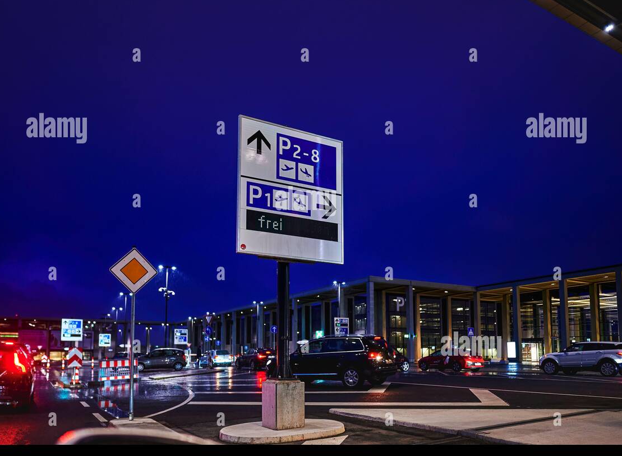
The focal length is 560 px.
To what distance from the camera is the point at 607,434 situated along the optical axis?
8153 millimetres

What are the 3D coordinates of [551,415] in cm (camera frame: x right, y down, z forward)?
(444, 347, 1046)

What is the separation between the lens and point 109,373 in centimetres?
3014

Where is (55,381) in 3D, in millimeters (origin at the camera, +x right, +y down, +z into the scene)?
(-11517, 6926, 25286)

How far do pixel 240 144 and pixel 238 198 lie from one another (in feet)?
3.03

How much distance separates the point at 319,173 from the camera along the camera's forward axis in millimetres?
10290

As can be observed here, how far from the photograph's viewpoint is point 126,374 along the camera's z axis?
28744 mm

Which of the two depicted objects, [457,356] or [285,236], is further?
[457,356]

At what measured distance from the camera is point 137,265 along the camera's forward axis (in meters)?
11.6

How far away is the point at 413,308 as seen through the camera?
6043 cm

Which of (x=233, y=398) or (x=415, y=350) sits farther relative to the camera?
(x=415, y=350)

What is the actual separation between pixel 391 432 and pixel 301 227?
371cm

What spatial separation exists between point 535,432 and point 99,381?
2060 centimetres

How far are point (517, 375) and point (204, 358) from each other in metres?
28.1

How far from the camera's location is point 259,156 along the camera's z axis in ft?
31.4

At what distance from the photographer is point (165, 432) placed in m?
2.33

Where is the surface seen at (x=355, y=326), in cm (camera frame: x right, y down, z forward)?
(608, 1336, 7670)

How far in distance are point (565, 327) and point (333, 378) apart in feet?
111

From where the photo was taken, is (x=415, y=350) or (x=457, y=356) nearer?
(x=457, y=356)

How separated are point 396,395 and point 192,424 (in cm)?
752

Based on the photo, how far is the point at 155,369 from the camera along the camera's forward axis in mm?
40651

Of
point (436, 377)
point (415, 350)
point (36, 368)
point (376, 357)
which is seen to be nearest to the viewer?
point (376, 357)
